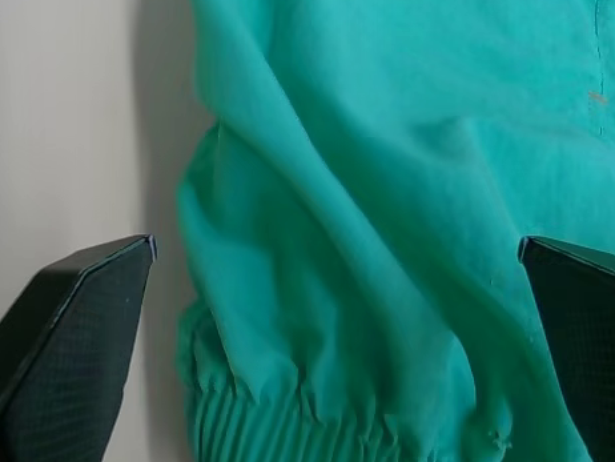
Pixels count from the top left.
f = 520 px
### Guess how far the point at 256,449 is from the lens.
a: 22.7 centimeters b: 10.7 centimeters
b

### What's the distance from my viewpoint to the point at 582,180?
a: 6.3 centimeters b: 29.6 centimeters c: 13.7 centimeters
c

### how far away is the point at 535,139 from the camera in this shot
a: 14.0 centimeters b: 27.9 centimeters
a

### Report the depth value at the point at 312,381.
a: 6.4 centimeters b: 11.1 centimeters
b

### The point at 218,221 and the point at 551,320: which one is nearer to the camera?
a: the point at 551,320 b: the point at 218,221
a

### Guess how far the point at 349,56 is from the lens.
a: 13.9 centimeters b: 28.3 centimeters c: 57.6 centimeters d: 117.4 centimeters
a

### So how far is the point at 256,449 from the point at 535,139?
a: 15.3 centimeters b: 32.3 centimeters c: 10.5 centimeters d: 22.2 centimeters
c

